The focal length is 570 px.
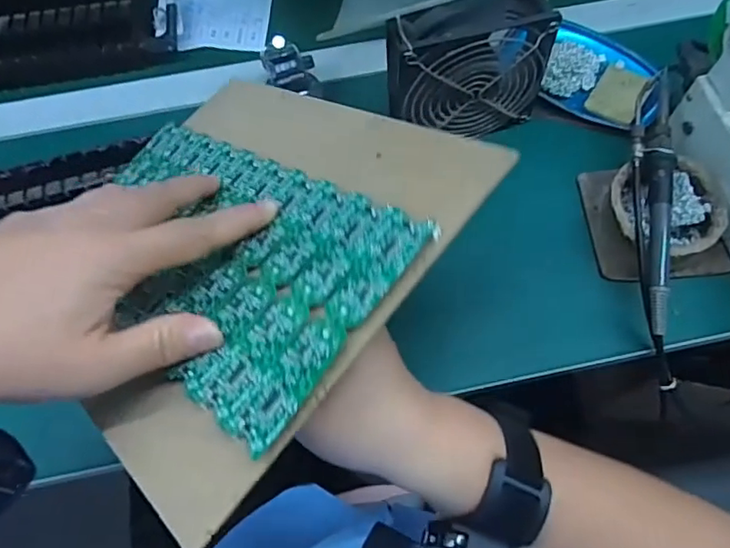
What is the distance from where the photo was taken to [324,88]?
0.501m

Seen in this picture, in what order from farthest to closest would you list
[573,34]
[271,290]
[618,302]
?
[573,34] > [618,302] > [271,290]

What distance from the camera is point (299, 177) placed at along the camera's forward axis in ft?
1.050

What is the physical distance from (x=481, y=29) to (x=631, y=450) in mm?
1108

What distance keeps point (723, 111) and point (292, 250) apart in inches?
13.17

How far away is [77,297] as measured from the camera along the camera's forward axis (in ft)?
0.798

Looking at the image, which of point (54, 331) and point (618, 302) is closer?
point (54, 331)

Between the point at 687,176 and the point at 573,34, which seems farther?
the point at 573,34

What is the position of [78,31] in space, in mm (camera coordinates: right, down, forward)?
(-290, -245, 572)

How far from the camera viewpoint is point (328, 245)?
282 mm

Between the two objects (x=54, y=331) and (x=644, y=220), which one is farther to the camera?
(x=644, y=220)

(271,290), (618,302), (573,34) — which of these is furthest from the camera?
(573,34)

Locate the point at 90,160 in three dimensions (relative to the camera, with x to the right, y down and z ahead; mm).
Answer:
(-229, -96, 478)

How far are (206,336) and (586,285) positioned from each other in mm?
317

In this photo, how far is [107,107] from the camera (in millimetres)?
527

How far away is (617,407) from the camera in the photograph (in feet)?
3.903

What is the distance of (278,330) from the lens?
0.264 meters

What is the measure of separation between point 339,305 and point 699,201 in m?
0.314

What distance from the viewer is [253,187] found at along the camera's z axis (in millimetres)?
333

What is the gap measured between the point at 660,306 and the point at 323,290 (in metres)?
0.249

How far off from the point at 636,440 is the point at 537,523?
1.061 m

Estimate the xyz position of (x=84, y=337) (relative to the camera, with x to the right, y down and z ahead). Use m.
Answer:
(-0.117, 0.026, 0.243)

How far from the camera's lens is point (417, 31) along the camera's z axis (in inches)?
15.81
